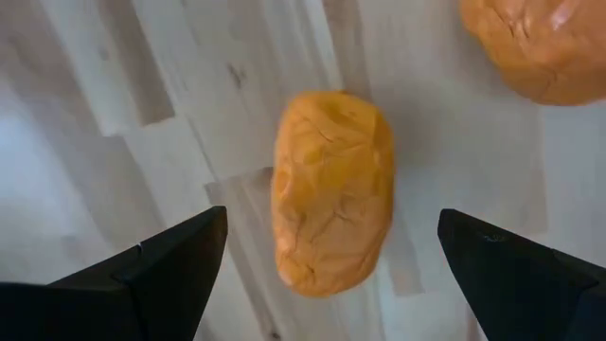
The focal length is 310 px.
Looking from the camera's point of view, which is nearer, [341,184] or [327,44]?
[341,184]

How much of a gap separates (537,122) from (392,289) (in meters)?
0.117

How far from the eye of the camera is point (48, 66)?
16.0 cm

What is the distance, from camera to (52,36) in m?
0.156

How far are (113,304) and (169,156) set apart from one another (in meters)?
0.126

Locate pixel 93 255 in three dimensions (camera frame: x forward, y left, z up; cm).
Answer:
(18.7, 13.1, -5.1)

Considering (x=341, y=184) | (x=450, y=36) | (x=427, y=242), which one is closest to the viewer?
(x=341, y=184)

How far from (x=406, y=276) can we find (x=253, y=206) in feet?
0.318

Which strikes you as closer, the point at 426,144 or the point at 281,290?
the point at 426,144

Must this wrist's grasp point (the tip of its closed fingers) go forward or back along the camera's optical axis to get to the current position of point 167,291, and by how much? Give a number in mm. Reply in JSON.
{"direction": "back", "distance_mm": 40}

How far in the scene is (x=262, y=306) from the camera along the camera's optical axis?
0.616ft

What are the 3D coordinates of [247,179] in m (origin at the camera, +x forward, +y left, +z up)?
(0.168, 0.032, -0.004)

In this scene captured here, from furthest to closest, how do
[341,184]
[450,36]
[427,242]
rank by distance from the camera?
1. [427,242]
2. [450,36]
3. [341,184]

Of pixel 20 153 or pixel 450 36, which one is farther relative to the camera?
pixel 20 153

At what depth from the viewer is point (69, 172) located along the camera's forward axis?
17.4 centimetres

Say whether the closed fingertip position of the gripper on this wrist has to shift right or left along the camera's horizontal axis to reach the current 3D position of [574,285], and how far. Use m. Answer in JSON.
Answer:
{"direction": "right", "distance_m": 0.042}

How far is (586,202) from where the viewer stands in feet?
0.523

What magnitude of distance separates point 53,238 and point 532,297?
23.7cm

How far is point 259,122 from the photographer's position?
0.525 feet

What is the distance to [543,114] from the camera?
0.492 ft

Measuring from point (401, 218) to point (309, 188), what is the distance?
76 millimetres

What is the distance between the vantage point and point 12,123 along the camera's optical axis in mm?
169

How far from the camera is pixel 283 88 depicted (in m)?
0.155

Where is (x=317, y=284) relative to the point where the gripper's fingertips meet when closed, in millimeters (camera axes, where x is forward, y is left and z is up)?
(20, 5, -28)

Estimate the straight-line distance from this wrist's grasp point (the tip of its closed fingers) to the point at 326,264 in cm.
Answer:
2.4

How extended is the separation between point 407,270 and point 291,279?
79 mm

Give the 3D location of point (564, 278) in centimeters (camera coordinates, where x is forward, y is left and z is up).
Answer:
(6.0, -5.2, -2.1)
